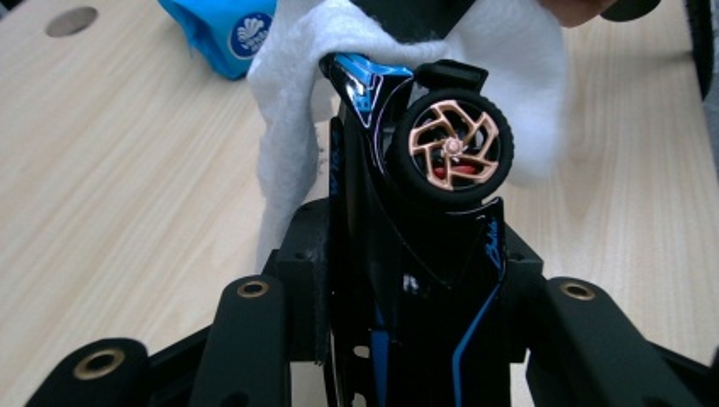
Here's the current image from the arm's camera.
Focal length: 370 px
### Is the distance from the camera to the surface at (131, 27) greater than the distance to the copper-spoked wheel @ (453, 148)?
Yes.

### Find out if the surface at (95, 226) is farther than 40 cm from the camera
No.

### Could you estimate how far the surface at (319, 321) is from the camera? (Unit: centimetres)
7.6 cm.

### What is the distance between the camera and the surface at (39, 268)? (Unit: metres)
0.210 m.

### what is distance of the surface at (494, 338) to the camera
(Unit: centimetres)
7.3 cm.

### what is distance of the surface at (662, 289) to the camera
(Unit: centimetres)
17.0 cm.

